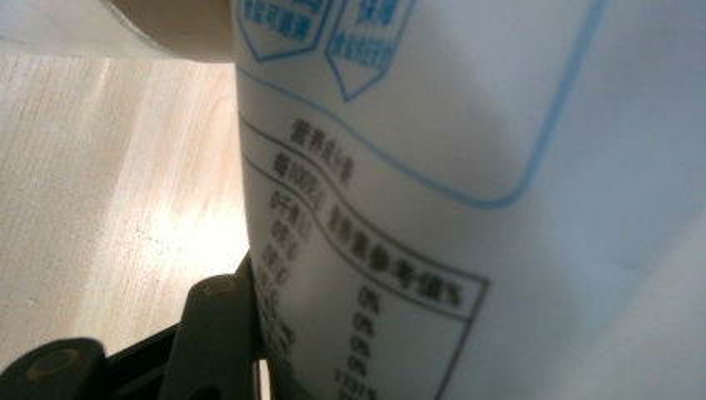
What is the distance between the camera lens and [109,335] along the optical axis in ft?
0.532

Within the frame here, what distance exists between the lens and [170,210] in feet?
0.637

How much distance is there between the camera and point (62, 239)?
5.23 inches

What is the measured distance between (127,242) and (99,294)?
24 mm

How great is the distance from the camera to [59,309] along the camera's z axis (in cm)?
13.5

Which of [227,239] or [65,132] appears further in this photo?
[227,239]

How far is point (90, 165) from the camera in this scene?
5.52 inches

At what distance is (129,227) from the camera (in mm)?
165

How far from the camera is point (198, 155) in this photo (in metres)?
0.213

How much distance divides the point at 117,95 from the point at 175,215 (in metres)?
0.072

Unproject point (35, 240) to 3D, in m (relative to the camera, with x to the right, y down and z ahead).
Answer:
(-0.108, 0.014, 0.123)

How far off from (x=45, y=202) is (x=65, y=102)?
0.036 meters

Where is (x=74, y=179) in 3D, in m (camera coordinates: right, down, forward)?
(-0.104, -0.008, 0.134)

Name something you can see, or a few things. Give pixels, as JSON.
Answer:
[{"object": "carton", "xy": [467, 167]}]

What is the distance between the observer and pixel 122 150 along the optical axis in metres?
0.155

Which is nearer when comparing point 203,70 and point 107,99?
point 107,99

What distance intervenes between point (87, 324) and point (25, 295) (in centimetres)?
3.3

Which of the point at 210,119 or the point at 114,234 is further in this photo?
the point at 210,119
